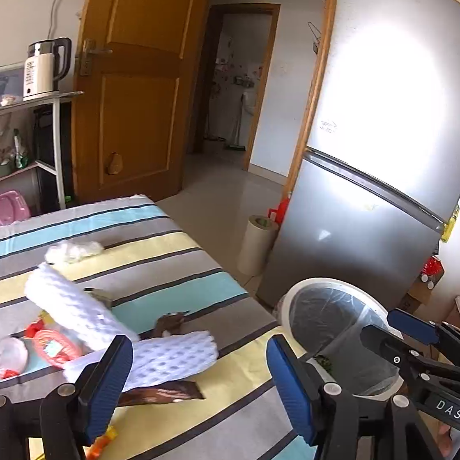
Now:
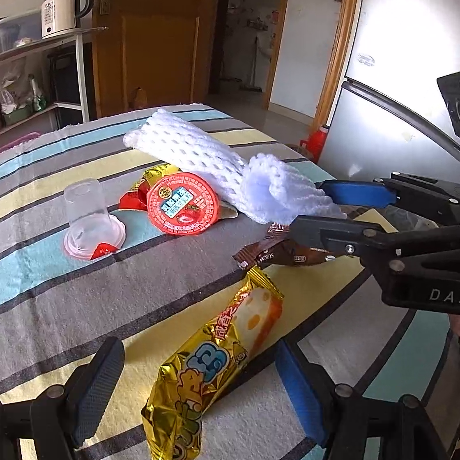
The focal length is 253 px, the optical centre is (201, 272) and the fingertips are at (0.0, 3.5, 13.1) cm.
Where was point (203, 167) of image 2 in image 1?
[69, 324]
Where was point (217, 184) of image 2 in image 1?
[78, 338]
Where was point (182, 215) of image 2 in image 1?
[58, 357]
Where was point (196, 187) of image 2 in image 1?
[63, 342]
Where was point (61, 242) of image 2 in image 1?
out of view
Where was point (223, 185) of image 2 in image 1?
[84, 339]
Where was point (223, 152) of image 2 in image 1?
[88, 310]
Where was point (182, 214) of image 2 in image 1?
[58, 356]
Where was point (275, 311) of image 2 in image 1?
[95, 450]
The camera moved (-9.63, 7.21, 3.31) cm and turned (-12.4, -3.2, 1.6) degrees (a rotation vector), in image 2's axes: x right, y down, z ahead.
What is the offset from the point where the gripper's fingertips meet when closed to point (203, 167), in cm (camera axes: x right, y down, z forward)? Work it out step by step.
Match in image 1: (69, 324)
Lens distortion: too large to triangulate
Estimated depth ~ 15.5 cm
Right of the camera ~ 0.1 cm
Down from the camera ~ -6.9 cm
Offset = (right, down, depth) - fingertips = (0.1, -6.9, 15.5) - (0.0, 3.5, 13.1) = (0.1, -10.4, 2.4) cm
Between the fingers? no
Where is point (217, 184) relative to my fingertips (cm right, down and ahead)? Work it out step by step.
Match in image 1: (78, 338)
Lens distortion: too large to triangulate
Estimated depth ~ 16.0 cm
Right of the camera ~ 1.1 cm
Down from the camera ~ -5.9 cm
Offset = (right, down, depth) - fingertips = (1.1, -5.9, 16.0) - (0.0, 3.5, 13.1) = (1.1, -9.4, 2.9) cm
Between the fingers? no
